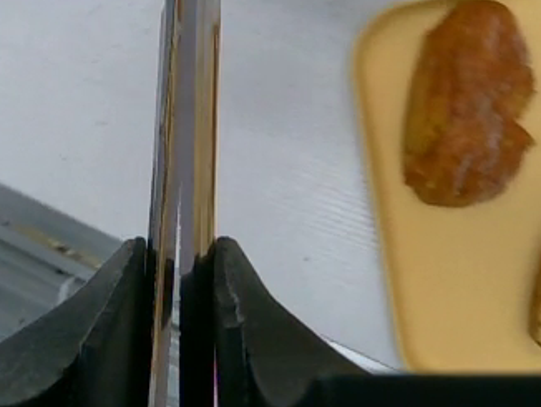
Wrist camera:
**What distance is point (x=224, y=200) from the camera at?**
40.0 cm

**How far into the scene is point (x=92, y=369), counting from the camera?**
7.4 cm

**How far does point (x=281, y=289) lie from the point of view of this shot?**
40.2 cm

**distance from camera to point (x=520, y=155)?**
34.3 cm

**How much distance separates the camera from point (x=135, y=248)?**
13.2 cm

**What is the distance between the camera and point (x=249, y=316)?**
9.6 cm

**Could you estimate how far point (x=241, y=331) is from the camera?**
9.1 cm

